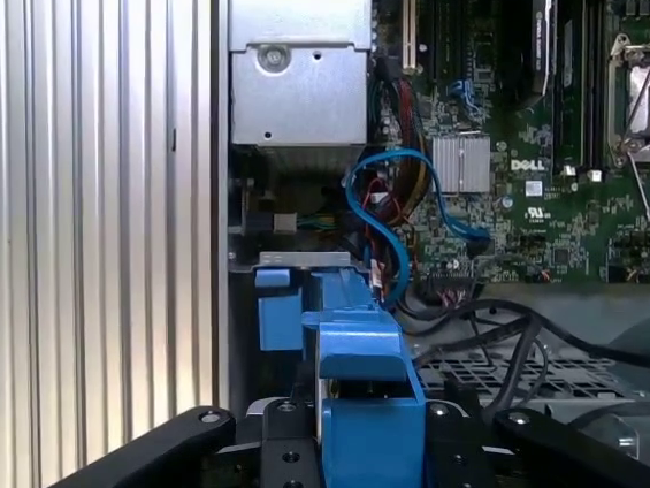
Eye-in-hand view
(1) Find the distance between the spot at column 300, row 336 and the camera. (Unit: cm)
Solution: 22.1 cm.
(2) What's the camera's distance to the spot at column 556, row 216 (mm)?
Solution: 362 mm.
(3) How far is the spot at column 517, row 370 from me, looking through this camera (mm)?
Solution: 187 mm.
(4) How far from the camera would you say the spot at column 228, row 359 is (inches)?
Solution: 8.2 in.
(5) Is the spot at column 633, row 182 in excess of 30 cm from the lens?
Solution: Yep.
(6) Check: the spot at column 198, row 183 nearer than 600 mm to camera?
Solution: Yep.
